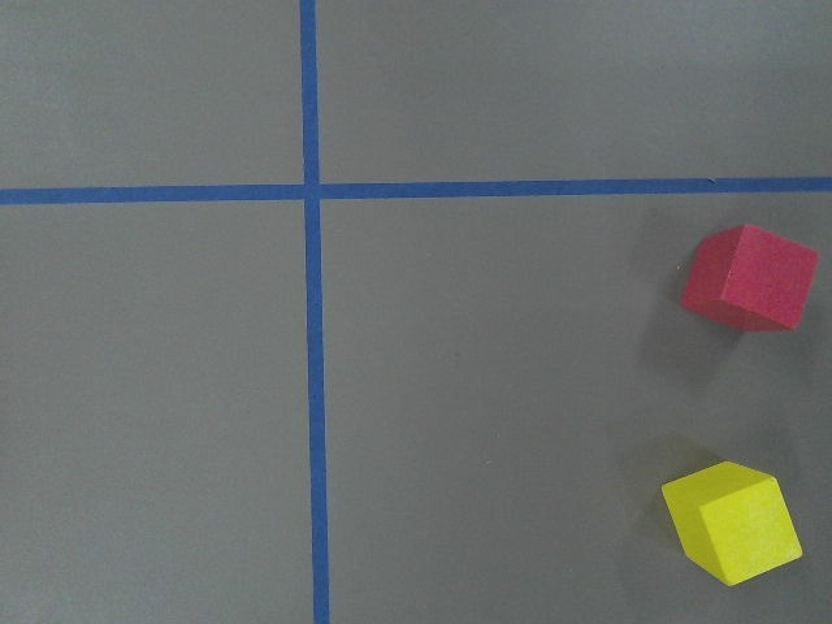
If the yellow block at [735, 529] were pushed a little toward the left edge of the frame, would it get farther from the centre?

No

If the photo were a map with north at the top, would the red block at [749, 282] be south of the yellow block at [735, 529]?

No

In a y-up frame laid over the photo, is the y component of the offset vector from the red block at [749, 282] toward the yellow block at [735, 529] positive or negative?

Negative

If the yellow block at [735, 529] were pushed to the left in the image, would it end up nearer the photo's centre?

Yes

